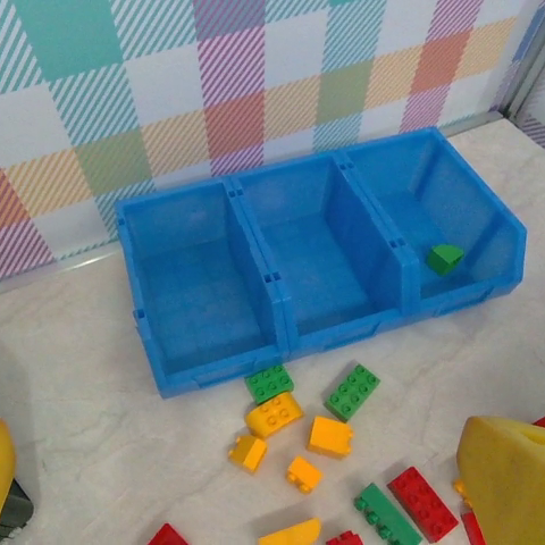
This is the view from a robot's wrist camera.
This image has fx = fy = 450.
Question: Compare the true physical dimensions of the blue bin at (x=208, y=305) and the green lego at (x=352, y=392). Which is smaller?
A: the blue bin
B: the green lego
Answer: B: the green lego

Question: The green lego at (x=352, y=392) stays put; if you carried the green brick at (x=268, y=383) there, would you move it right or left across the image?
A: right
B: left
Answer: A: right

Question: The direction from the blue bin at (x=208, y=305) to the green lego at (x=352, y=392) in the image: down or up?
A: down
B: up
Answer: A: down

Question: Pretend the robot grabs the green lego at (x=352, y=392) and brings it to the blue bin at (x=208, y=305). Does the gripper carry it left or right in the frame?
A: left
B: right
Answer: A: left

